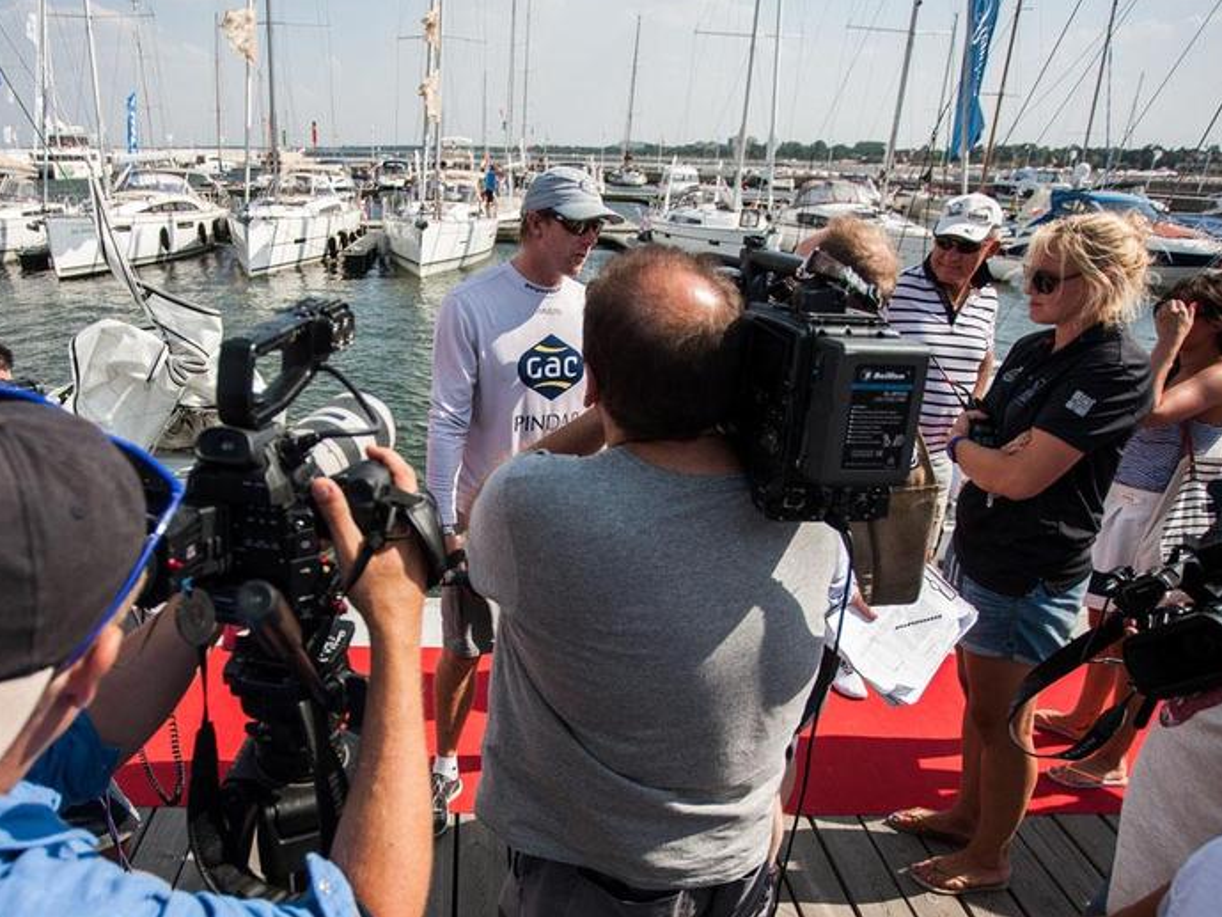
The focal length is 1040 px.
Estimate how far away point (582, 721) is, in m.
1.565
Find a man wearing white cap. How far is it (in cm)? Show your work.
Position in the image: (502, 408)
Opposite edges: (438, 829), (552, 169)
Size in pixels = sqrt((552 - 438)^2 + (829 - 169)^2) = 670 px
Real size ≈ 189.9 cm
Depth = focal length * real size / size in pixels = 1040 * 189.9 / 670 = 294.8 cm
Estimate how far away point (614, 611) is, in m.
1.447
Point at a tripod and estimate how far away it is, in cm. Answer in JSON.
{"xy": [307, 820], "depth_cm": 142.5}
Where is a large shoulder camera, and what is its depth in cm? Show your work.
Position in the image: (822, 394)
Opposite edges: (791, 256), (846, 522)
Size in pixels = sqrt((846 - 791)^2 + (522 - 256)^2) = 272 px
Real size ≈ 36.5 cm
Depth = focal length * real size / size in pixels = 1040 * 36.5 / 272 = 139.6 cm
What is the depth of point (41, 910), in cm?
91.3
